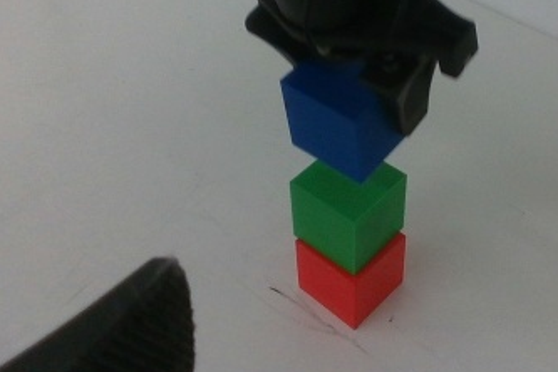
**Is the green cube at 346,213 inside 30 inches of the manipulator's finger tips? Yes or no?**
Yes.

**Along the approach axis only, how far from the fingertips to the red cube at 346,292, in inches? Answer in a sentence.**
In the gripper's forward direction, the gap from the tips to the red cube at 346,292 measures 12.0 inches.

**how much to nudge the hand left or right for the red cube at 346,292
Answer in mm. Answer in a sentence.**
The off-center distance of the red cube at 346,292 from the gripper centerline is 33 millimetres left.

